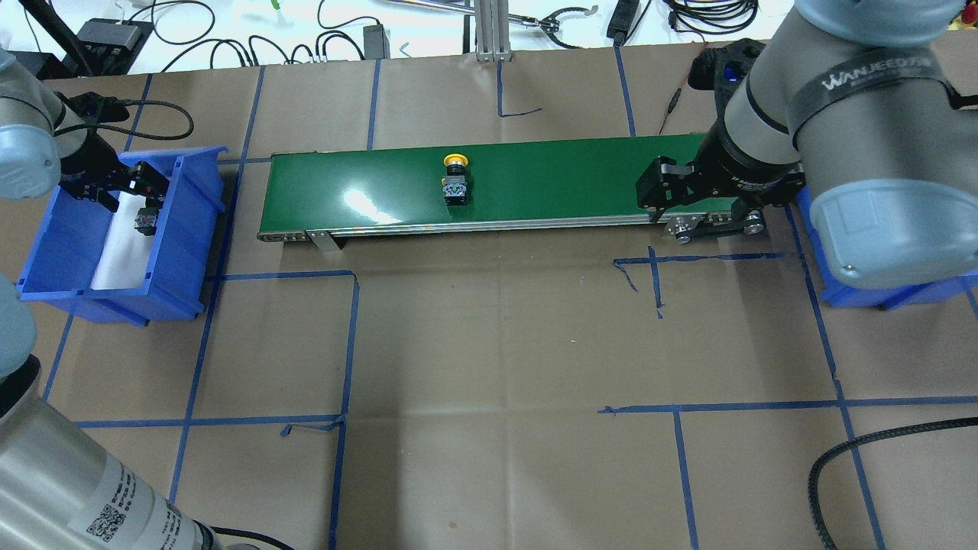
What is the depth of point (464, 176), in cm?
85.4
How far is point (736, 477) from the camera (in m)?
0.737
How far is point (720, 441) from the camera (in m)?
0.752
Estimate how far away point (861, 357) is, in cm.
79.6
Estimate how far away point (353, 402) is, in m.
0.804
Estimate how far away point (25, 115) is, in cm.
58.8
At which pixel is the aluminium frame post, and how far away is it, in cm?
(492, 18), 97.8 cm
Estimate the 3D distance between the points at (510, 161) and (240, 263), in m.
0.492
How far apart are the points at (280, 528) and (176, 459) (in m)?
0.194
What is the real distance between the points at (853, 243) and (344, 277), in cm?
75.3
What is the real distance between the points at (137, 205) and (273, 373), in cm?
41.0
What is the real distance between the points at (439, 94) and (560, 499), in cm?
75.7
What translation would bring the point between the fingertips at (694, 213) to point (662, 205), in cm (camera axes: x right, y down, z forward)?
-5.1, -0.3, -4.7
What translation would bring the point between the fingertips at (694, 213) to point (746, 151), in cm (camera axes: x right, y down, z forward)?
-2.5, -2.9, -17.6
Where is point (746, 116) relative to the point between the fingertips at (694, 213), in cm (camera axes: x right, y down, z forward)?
-3.5, -5.0, -19.6
